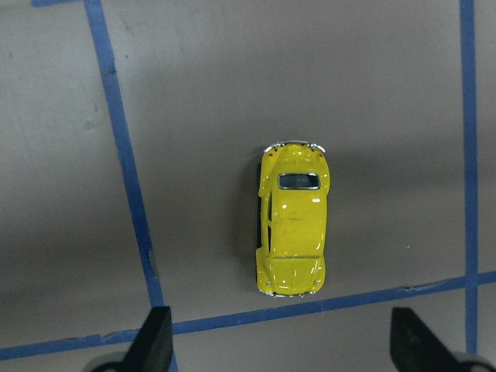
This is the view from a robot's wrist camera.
**How about the yellow beetle car, does it exceed 3.5 in across?**
No.

**The yellow beetle car, length end to end, in inches? Just the number.**
3.7

